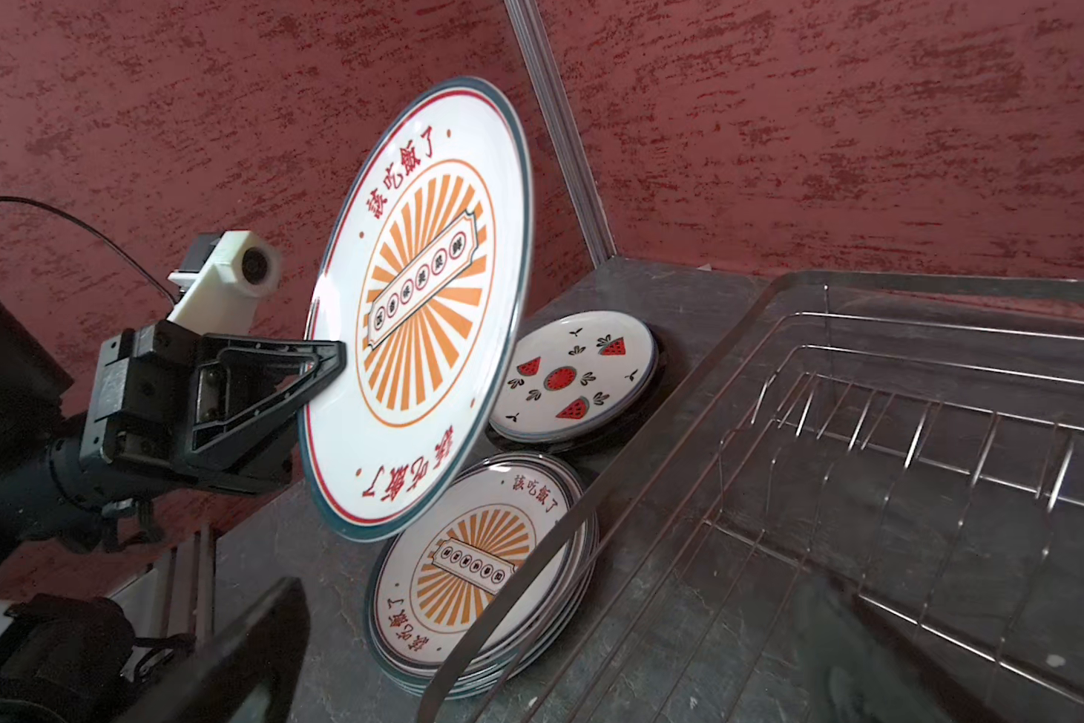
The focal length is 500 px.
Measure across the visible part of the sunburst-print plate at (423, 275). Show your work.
Real size ≈ 17.0 cm
Edges: (359, 539), (472, 79)
Apparent size = sqrt((472 - 359)^2 + (539 - 79)^2) = 474 px
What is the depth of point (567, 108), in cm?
82.8
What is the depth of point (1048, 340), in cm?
40.7
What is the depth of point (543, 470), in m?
0.454
